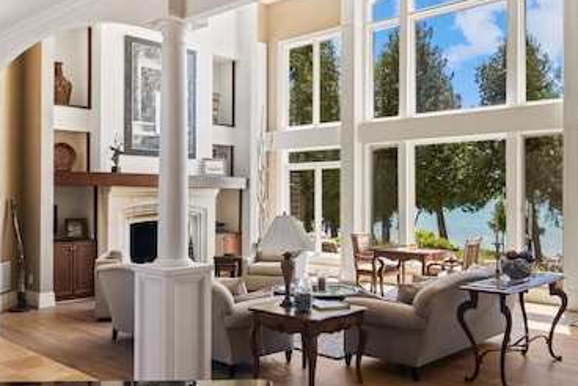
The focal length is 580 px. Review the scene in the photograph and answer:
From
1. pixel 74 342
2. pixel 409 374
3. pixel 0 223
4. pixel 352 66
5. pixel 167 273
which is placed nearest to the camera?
pixel 167 273

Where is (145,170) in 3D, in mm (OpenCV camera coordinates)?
(-2157, -340, 8734)

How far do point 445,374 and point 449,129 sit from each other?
4.75 metres

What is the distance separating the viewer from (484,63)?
27.5ft

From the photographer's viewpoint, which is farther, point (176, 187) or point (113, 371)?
point (113, 371)

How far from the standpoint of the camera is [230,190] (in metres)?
10.4

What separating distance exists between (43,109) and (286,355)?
4404 mm

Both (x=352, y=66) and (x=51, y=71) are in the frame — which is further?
(x=352, y=66)

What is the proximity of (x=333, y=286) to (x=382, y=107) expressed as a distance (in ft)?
16.5

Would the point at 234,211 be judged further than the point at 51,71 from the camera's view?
Yes

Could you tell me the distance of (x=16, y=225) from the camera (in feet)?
23.4

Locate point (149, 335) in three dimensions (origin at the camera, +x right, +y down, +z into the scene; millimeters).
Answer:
(-819, 837, 3413)

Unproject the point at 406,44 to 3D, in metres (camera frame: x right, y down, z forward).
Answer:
(1.85, -2.35, 9.27)

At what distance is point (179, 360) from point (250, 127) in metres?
7.55

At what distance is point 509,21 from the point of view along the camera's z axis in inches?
316

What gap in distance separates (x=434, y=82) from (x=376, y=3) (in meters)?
1.89

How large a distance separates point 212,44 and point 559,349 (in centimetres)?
731

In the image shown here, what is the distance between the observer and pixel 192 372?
3.40 m

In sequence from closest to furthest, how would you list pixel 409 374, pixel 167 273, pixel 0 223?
pixel 167 273
pixel 409 374
pixel 0 223

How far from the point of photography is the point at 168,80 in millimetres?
3495

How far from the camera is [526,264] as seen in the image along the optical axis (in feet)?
16.0

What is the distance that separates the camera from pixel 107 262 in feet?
20.8

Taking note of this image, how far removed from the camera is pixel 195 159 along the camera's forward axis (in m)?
9.44
